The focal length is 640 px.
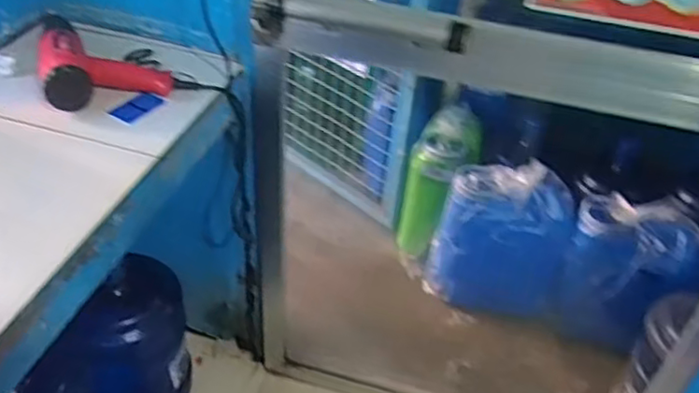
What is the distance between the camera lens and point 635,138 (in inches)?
68.93

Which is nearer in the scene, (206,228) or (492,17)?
(206,228)

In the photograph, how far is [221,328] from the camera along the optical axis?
1635 mm

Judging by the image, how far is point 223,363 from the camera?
1.65 m

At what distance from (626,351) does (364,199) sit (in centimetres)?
88.1

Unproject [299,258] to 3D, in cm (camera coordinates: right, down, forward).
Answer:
(-14.2, 17.6, 180.8)

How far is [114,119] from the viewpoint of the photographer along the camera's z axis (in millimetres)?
1006

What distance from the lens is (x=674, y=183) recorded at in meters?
1.77

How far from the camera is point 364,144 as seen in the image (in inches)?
79.00

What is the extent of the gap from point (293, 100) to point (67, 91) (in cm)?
121.3

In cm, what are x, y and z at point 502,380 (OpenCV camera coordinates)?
(40.3, 48.4, 168.2)

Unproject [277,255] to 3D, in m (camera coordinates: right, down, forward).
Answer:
(-0.159, 0.130, 1.400)

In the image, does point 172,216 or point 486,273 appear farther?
point 486,273

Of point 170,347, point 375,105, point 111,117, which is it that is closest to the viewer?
point 111,117

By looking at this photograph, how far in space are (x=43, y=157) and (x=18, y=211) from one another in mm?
111

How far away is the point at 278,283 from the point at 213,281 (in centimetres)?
18.3

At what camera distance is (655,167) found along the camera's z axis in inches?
69.91

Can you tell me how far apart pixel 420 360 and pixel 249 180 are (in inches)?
29.29

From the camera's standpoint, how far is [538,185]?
167.0cm

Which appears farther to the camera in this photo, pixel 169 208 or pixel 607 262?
pixel 607 262

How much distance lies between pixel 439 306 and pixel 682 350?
2.456 feet

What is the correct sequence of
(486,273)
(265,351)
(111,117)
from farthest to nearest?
(486,273) > (265,351) > (111,117)

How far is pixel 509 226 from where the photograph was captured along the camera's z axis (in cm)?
167.7
